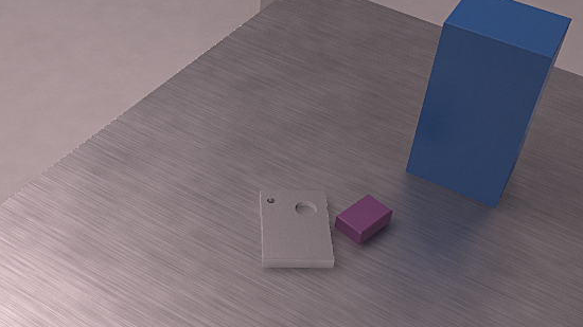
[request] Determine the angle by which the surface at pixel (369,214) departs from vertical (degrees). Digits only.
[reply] 90
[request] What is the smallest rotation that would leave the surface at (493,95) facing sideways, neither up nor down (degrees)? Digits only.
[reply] 0
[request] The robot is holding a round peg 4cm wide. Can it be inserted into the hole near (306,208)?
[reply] no
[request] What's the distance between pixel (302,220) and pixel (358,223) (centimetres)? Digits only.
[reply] 5
